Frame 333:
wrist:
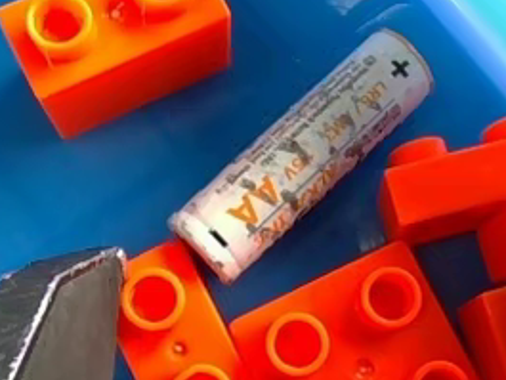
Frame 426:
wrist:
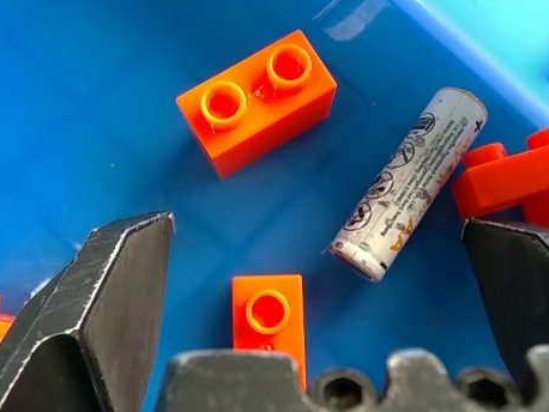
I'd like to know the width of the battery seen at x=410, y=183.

1.3 cm.

